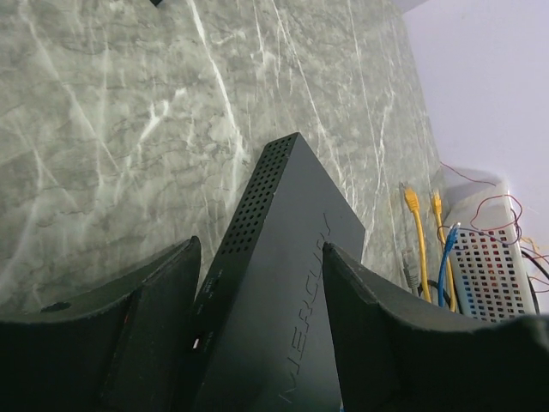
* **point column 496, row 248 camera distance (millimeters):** 495
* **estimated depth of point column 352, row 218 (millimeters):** 241
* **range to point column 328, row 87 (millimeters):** 314
